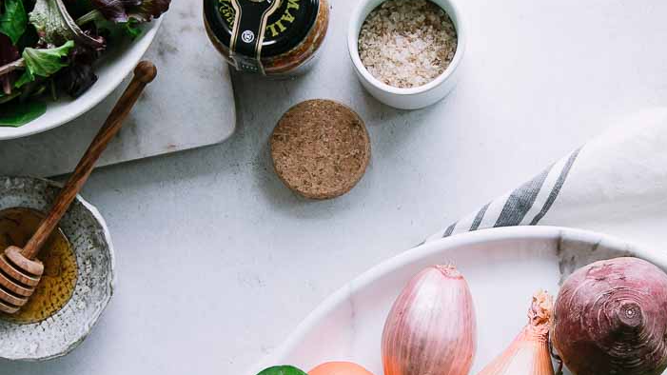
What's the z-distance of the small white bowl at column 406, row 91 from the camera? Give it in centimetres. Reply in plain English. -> Along the camera's viewing axis, the small white bowl at column 406, row 91 is 73.5 centimetres out.
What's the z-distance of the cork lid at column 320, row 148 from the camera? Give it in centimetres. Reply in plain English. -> Along the camera's viewing axis, the cork lid at column 320, row 148 is 77.5 centimetres out.
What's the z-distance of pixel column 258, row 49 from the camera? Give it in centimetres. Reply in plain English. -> Along the camera's viewing axis, pixel column 258, row 49 is 71.3 centimetres out.
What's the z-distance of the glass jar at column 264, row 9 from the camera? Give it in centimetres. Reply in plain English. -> Along the camera's viewing axis, the glass jar at column 264, row 9 is 71.3 centimetres out.
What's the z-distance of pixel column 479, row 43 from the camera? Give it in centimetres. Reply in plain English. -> Along the camera's viewing axis, pixel column 479, row 43 is 78.2 centimetres out.
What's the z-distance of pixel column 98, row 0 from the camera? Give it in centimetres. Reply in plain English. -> Along the camera's viewing axis, pixel column 98, row 0 is 70.1 centimetres out.
